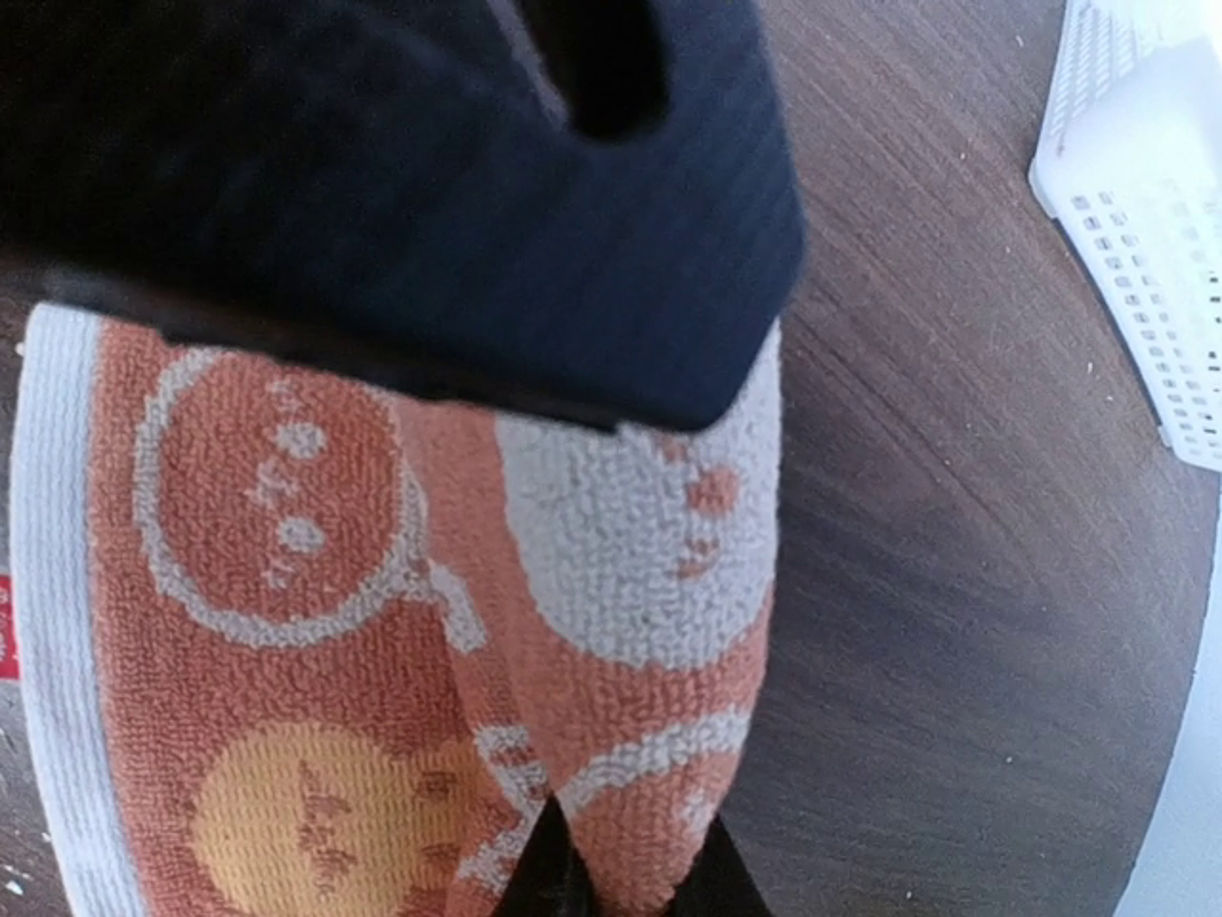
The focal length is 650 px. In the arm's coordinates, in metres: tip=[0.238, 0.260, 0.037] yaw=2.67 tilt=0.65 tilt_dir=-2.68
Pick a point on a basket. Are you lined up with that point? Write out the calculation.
Basket: at (1127, 170)
Spot straight below the gripper: (568, 745)
Gap right in the image ~ 0.196 m
Gap up in the image ~ 0.160 m
Image right, in the arm's axes = (cos(yaw), sin(yaw)) = (cos(2.67), sin(2.67)) = (-0.891, 0.454)
Image up, in the arm's axes = (-sin(yaw), cos(yaw)) = (-0.454, -0.891)
Move = gap right * image right + gap up * image up = 0.196 * (-0.891, 0.454) + 0.160 * (-0.454, -0.891) = (-0.247, -0.054) m
Target = tip + move = (0.238, 0.260) + (-0.247, -0.054) = (-0.009, 0.206) m
Distance to move = sqrt((-0.247)**2 + (-0.054)**2) = 0.253 m
Lined up (within 0.02 m)? 0.253 >= 0.02, so no
